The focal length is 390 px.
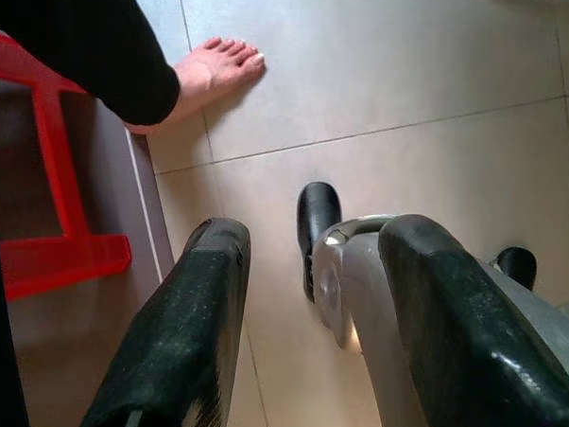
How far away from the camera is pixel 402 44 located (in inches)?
23.92

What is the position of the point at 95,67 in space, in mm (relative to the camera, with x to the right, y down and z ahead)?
(-173, -133, 349)

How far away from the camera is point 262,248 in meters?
0.64

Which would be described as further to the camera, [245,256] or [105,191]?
[105,191]

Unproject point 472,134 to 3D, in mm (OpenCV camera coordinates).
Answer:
(308, -129, 615)

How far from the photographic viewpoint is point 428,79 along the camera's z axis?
2.003 feet

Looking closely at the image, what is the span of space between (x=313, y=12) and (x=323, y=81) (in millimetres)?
111

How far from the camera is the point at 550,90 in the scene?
611mm

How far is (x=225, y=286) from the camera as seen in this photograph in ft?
0.22

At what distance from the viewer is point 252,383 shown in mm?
652

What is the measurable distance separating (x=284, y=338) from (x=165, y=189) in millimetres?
317

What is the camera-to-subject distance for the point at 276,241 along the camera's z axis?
636mm

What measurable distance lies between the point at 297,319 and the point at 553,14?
65.0 cm

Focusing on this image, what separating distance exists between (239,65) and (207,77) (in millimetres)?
59

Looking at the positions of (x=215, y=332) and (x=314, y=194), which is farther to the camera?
(x=314, y=194)

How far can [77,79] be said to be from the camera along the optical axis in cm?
36.0

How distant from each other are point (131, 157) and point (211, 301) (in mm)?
564

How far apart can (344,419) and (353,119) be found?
0.51 meters

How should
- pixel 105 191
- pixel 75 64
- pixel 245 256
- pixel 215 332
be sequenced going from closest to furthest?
1. pixel 215 332
2. pixel 245 256
3. pixel 75 64
4. pixel 105 191

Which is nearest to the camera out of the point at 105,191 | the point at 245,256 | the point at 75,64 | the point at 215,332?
the point at 215,332

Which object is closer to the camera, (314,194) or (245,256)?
(245,256)

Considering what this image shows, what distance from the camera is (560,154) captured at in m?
0.62

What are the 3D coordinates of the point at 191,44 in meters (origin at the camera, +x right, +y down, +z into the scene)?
(-0.154, -0.280, 0.628)
